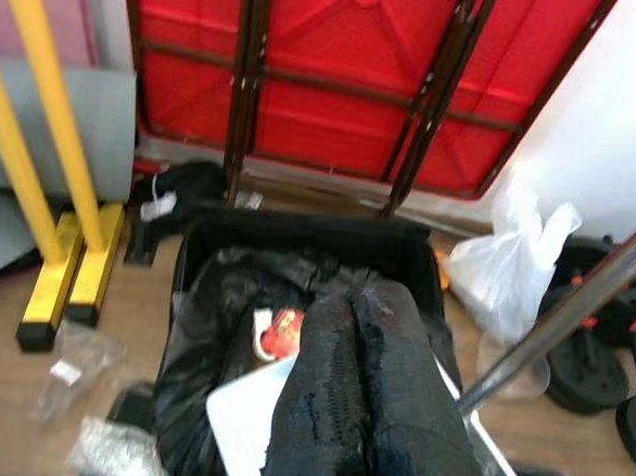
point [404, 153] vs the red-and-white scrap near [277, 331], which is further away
point [404, 153]
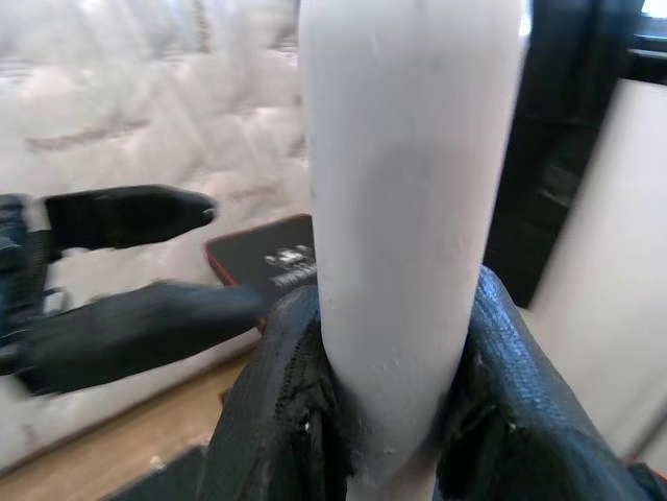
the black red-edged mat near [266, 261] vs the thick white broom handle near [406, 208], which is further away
the black red-edged mat
